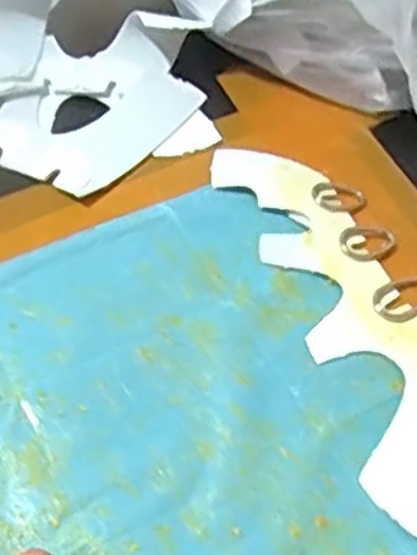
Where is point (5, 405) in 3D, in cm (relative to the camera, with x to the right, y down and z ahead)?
(-9.3, 5.8, 34.0)

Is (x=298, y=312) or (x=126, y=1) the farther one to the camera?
(x=126, y=1)

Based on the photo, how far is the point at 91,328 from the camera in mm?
367

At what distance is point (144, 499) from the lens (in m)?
0.32

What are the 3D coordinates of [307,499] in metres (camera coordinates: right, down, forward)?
(0.043, 0.095, 0.325)

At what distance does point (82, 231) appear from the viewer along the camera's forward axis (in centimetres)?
40.3

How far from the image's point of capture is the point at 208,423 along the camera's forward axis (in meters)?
0.34

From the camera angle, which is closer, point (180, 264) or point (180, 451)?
point (180, 451)

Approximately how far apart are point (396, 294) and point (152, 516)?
16.4cm

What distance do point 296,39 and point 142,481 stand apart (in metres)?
0.26

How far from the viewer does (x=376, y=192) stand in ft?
1.42

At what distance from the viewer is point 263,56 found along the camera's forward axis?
468 mm

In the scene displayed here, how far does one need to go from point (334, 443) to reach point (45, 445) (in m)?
0.13

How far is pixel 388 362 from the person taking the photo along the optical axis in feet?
1.20

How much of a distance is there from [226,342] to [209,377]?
0.02 meters

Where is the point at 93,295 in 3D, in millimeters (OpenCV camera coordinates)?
(-57, 9, 378)

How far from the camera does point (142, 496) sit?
0.32 m

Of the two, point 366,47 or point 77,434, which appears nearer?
point 77,434

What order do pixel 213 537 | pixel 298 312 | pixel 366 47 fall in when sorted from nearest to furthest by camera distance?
pixel 213 537 → pixel 298 312 → pixel 366 47

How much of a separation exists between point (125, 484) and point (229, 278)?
0.399 ft

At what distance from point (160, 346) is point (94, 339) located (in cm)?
3.2

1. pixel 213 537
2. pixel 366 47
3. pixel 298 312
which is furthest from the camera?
pixel 366 47

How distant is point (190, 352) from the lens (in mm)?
364
